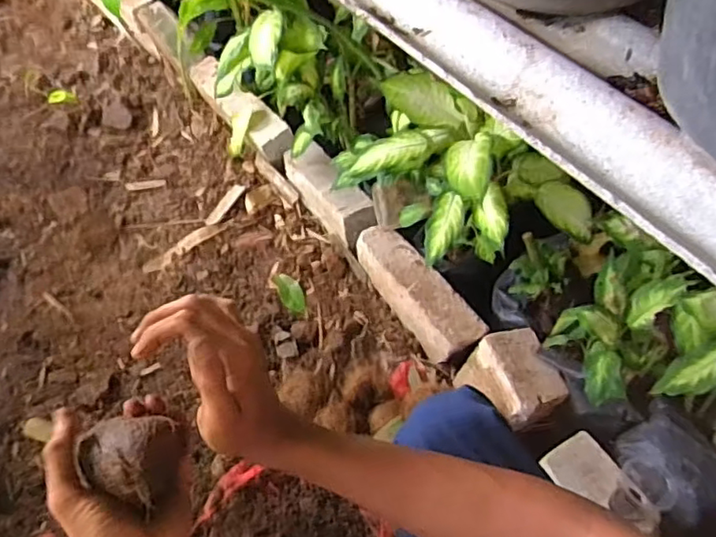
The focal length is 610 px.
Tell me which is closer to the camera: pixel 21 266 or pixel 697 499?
pixel 697 499

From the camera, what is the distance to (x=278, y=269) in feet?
4.08

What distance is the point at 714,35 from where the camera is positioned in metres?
0.27

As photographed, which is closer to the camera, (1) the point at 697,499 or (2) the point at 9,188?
(1) the point at 697,499

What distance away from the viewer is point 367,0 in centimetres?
48.6

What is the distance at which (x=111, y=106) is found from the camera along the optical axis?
5.195ft

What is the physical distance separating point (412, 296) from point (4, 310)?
82.2 centimetres

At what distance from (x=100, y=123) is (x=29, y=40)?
420mm

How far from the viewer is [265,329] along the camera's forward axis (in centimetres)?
115.3

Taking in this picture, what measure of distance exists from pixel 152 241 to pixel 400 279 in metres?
0.59

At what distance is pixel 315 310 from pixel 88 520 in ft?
2.57

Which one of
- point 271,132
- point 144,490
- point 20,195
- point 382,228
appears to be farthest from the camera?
point 20,195

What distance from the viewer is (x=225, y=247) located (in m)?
1.30

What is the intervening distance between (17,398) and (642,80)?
1134 millimetres

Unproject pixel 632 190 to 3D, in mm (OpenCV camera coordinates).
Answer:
(156, -44, 343)

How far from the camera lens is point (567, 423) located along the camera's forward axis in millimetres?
908

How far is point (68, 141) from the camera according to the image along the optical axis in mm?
1530

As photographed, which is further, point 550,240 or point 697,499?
point 550,240

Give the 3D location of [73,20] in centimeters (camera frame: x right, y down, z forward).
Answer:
(-81.3, -70.7, 179.5)

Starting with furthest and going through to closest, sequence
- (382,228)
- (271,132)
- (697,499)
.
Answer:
1. (271,132)
2. (382,228)
3. (697,499)

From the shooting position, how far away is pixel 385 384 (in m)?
1.03

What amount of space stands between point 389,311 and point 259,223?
0.35 meters

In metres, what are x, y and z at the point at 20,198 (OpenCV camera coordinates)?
(-0.767, -0.158, 1.416)
